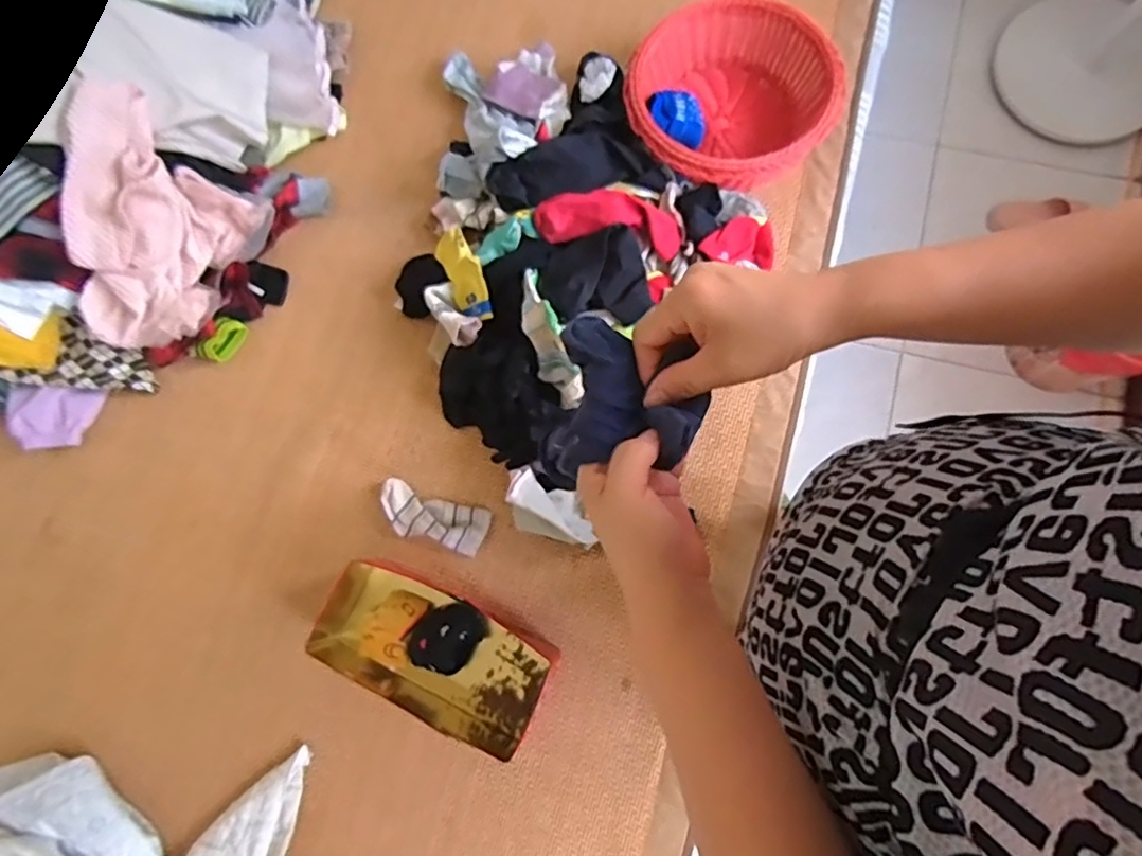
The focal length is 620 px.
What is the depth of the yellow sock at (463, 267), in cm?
84.4
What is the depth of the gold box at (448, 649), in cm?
79.9
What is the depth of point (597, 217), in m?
0.80
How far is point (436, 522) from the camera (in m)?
0.84
